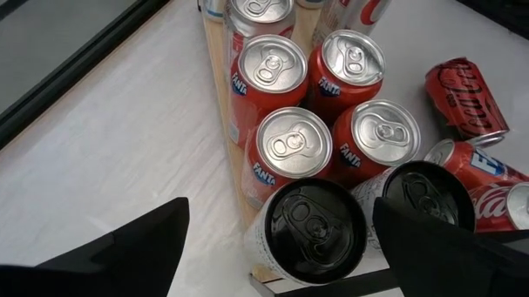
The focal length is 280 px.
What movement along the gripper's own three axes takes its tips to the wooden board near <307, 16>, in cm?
right: 6.6 cm; up: 11.1 cm; forward: 34.5 cm

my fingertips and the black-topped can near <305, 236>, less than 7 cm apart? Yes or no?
yes

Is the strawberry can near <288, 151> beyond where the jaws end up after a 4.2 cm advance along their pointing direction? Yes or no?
yes

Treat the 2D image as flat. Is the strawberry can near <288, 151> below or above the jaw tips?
above

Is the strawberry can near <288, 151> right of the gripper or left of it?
right

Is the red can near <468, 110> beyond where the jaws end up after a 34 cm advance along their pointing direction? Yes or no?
no

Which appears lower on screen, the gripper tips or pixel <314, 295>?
pixel <314, 295>

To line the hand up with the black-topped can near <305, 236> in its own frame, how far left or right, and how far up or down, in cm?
right: 1.7 cm; down: 3.2 cm

